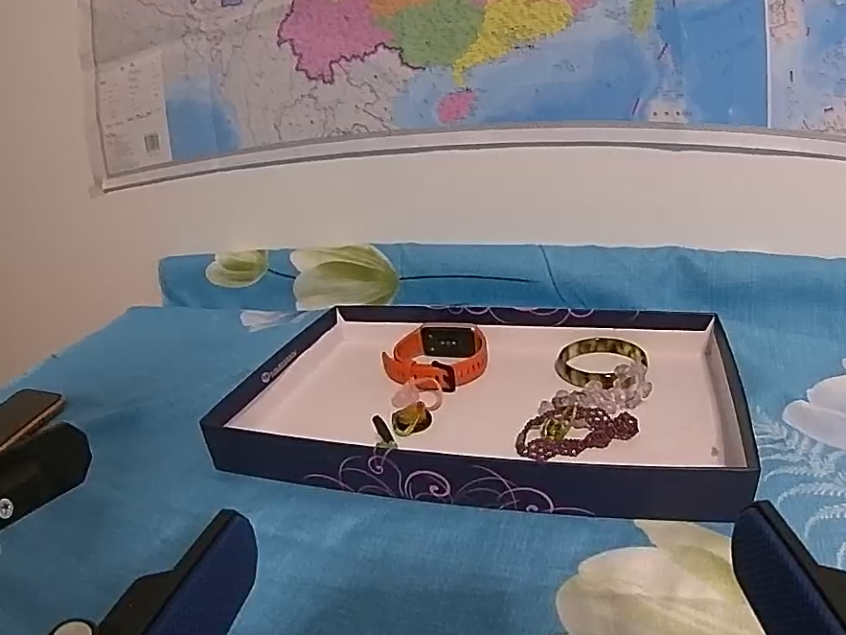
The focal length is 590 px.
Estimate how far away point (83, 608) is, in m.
0.210
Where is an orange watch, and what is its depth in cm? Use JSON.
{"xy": [437, 341], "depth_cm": 42.7}
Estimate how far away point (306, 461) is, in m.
0.294
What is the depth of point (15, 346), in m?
0.848
